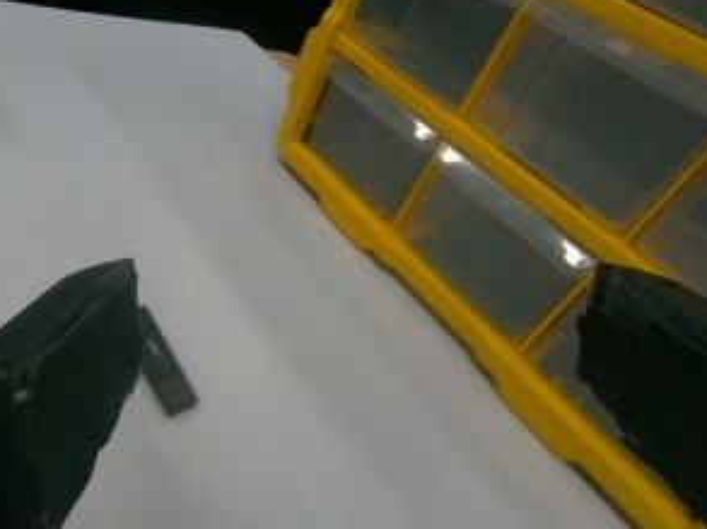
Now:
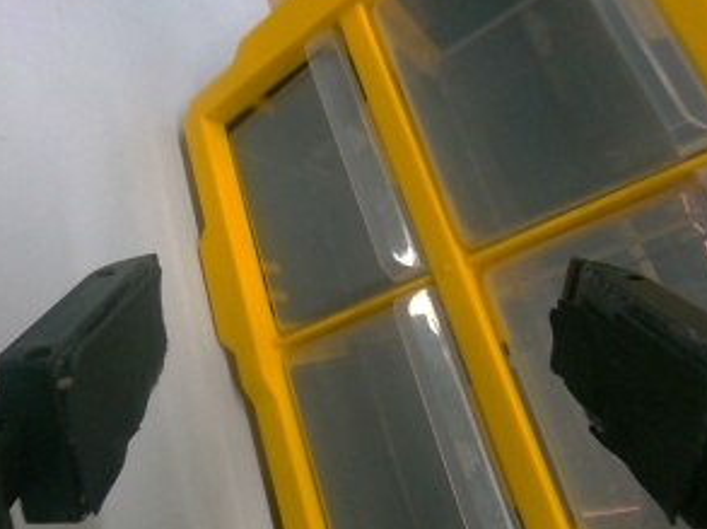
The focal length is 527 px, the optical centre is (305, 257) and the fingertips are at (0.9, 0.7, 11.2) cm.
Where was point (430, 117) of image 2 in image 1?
[407, 65]
